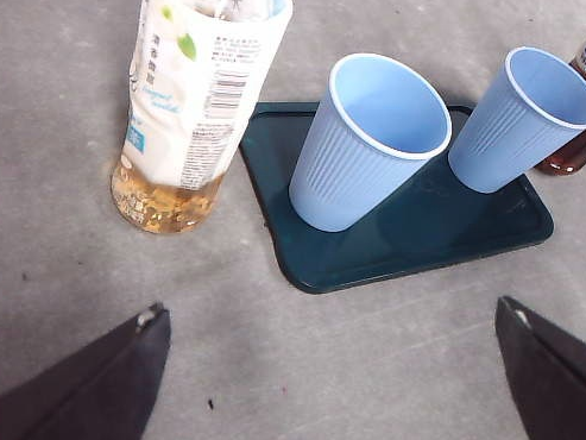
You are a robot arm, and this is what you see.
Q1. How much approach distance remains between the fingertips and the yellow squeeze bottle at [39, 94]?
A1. yellow squeeze bottle not found

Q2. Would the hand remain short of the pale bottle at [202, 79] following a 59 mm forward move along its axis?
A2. yes

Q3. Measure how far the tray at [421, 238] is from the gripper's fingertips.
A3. ~322 mm

